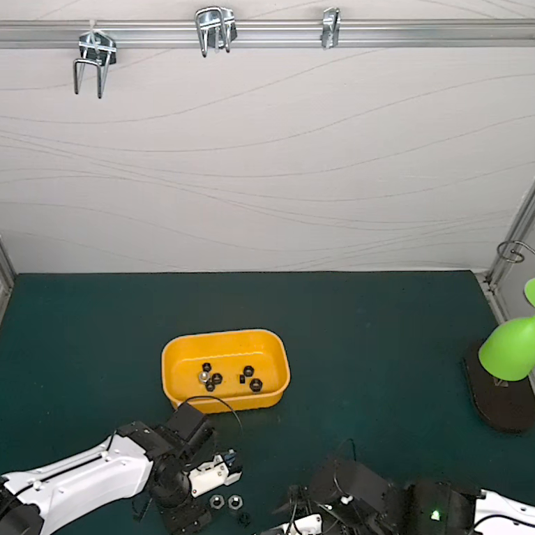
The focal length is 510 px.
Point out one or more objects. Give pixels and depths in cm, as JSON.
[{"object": "metal clip hook", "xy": [217, 33], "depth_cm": 77.3}, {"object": "metal double hook", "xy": [99, 47], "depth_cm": 79.9}, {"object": "black cylinder stand", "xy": [510, 404], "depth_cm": 100.1}, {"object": "small metal hook", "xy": [330, 26], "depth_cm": 80.2}, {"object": "green plastic goblet", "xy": [512, 351], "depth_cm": 80.1}]
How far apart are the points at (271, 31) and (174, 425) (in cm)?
61.9
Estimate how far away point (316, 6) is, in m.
0.812
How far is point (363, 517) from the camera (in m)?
0.562
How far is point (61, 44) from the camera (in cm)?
81.3
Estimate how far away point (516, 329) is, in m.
0.799
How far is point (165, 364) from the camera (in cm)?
100.4
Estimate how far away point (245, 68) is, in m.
0.873
